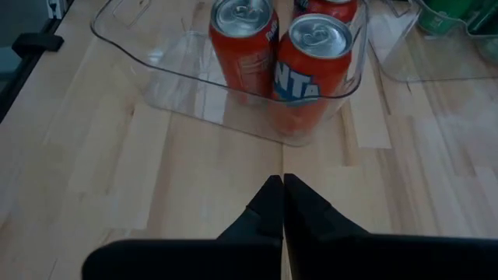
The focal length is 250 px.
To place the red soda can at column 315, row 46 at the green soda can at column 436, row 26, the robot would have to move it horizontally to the right in the image.
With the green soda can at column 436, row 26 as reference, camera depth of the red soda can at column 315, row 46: closer.
